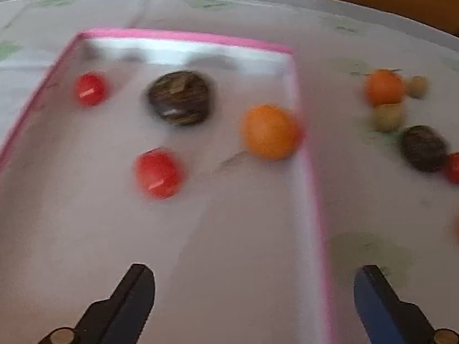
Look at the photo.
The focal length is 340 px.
Teleop here, how wide is the small red fruit seen at (157, 170) so I can set the jaws? (Unit: cm)
2.6 cm
How much is the distance from the dark oval fruit seen at (423, 148) to the small red fruit seen at (157, 170)? (Unit: cm)
20.1 cm
How far does the small red fruit seen at (157, 170) lie from the point of view of this shot? (Unit: cm)
18.2 cm
